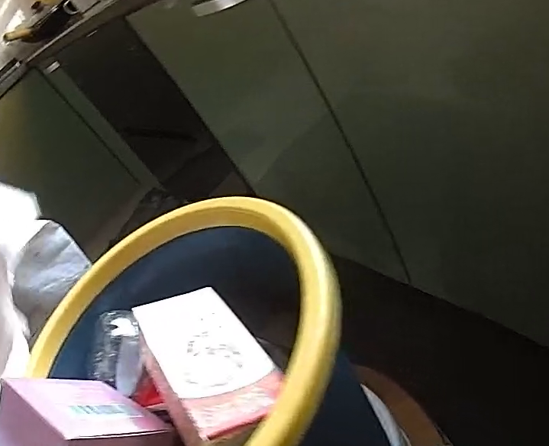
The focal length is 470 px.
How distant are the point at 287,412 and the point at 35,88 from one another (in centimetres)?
165.8

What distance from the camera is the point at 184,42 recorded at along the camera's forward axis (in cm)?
75.7

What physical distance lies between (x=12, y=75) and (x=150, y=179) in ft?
2.123

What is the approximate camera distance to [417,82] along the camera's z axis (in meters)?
0.495

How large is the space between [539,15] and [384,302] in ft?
2.389

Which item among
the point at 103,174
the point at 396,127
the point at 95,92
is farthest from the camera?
the point at 103,174

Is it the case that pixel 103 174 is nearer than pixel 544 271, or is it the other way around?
pixel 544 271

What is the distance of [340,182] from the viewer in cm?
79.1

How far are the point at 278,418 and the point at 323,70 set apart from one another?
50.9 centimetres

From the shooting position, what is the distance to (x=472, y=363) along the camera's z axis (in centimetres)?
77.5

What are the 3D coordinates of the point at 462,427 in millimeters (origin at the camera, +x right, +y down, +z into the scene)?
(327, 333, 702)

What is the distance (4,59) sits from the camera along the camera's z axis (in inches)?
69.71

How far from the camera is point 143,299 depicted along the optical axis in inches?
13.44

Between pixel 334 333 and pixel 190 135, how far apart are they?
0.955 metres

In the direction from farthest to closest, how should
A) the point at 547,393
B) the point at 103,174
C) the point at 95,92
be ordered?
the point at 103,174 > the point at 95,92 > the point at 547,393

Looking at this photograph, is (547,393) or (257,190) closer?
(547,393)

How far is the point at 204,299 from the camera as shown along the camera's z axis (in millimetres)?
274

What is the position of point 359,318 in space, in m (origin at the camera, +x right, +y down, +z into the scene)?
(0.179, 0.198, 0.966)

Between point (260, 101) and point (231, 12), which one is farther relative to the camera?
point (260, 101)

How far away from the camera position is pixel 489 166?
50.9cm

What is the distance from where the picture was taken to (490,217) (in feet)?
1.876

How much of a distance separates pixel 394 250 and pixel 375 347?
8.09 inches

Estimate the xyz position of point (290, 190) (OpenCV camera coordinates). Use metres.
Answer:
(0.032, -0.067, 0.960)
